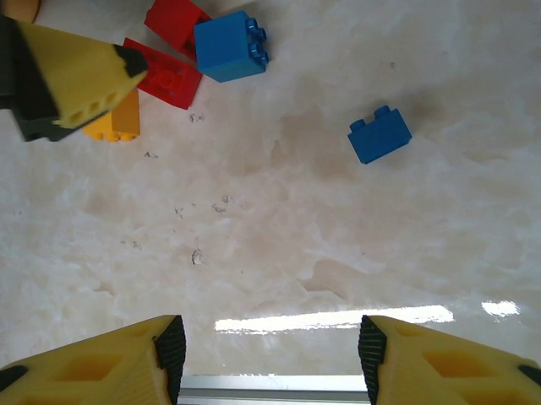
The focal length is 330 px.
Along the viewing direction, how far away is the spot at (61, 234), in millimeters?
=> 329
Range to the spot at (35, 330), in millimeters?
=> 354
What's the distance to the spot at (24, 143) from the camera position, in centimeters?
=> 33.6
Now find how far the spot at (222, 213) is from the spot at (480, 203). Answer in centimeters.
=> 18.0
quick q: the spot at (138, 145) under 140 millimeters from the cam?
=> no
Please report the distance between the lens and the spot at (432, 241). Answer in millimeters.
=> 216
